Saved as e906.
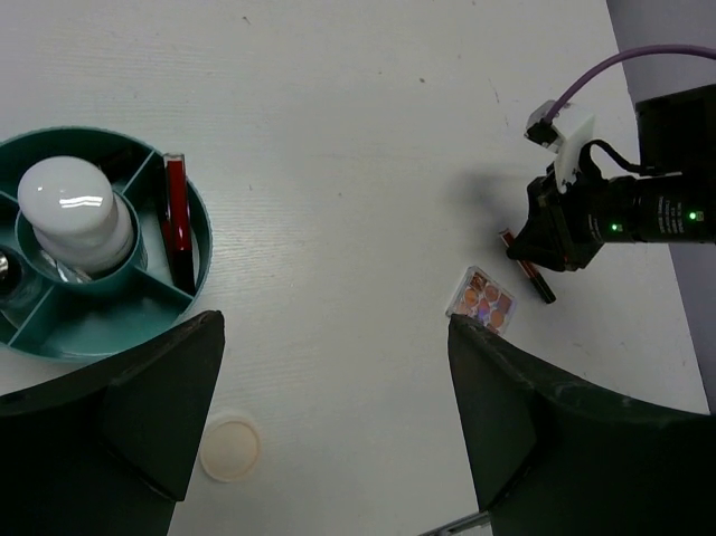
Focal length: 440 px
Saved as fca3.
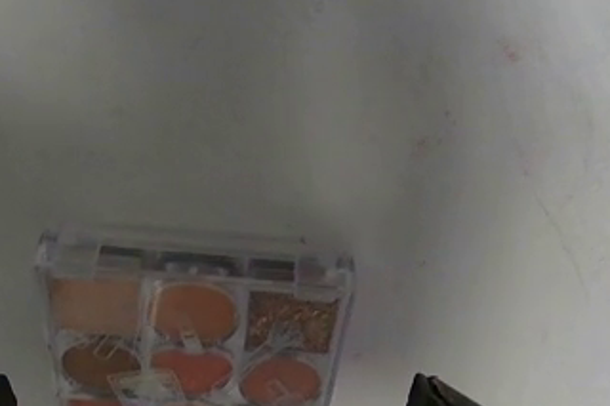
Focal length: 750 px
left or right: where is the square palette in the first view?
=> right
